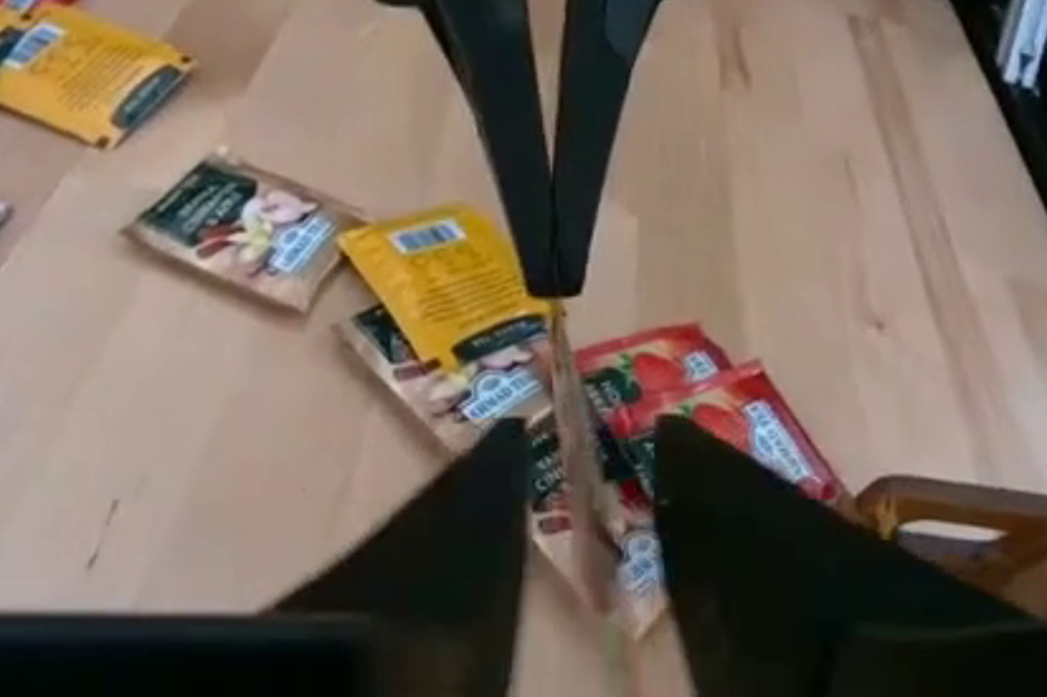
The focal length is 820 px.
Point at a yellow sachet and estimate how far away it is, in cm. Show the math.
Location: (87, 79)
Endpoints: (16, 45), (155, 105)
Apparent size = √((155 − 16)² + (105 − 45)²) = 151 px
Physical size ≈ 6.7 cm
Distance = focal length × physical size ÷ apparent size = 820 × 6.7 ÷ 151 = 36.4 cm
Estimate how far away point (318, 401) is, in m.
0.283
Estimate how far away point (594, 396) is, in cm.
29.7
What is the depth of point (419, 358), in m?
0.293
